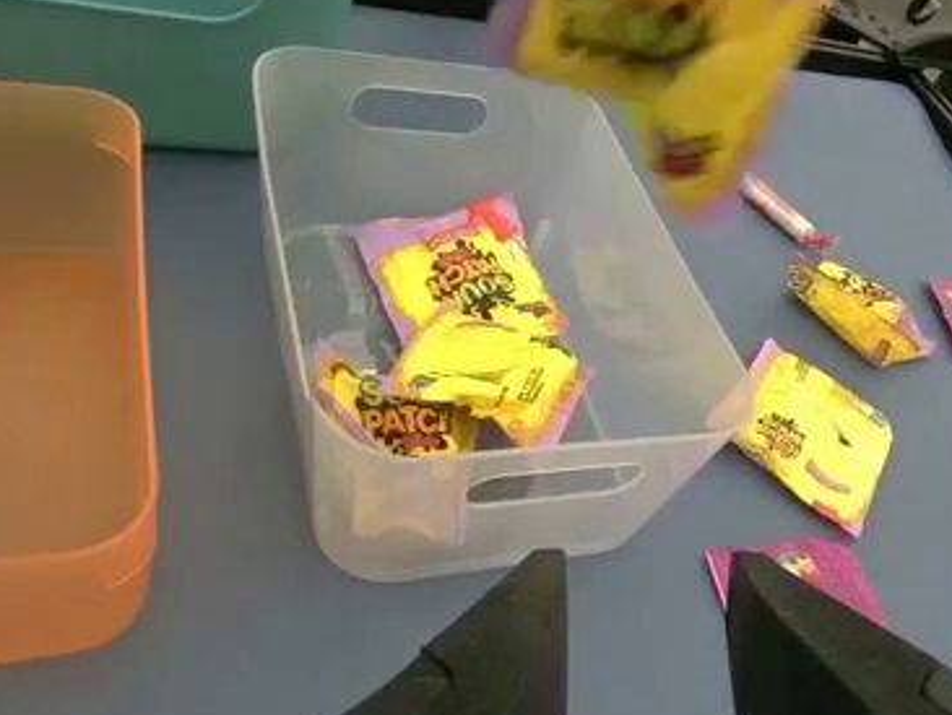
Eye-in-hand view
Prompt: After a vertical flip (top swapped with bottom), which half of the image would the yellow square packet at column 677, row 37 be in, right or left?
Response: right

Prompt: Assuming x increases rightward, does the yellow square packet at column 677, row 37 have a smaller x-coordinate than the image's centre pixel?
Response: no

